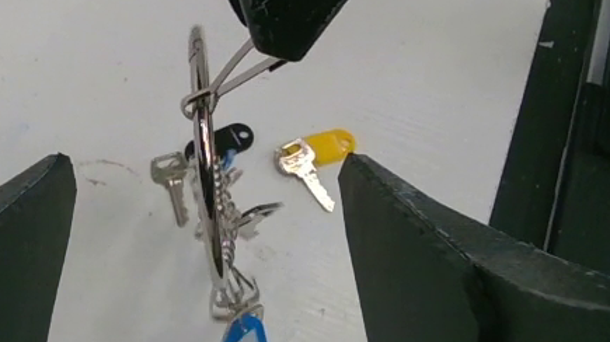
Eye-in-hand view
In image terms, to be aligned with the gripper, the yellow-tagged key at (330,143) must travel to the left.
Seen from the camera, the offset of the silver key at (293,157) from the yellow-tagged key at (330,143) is 25 millimeters left, 8 millimeters down and 8 millimeters back.
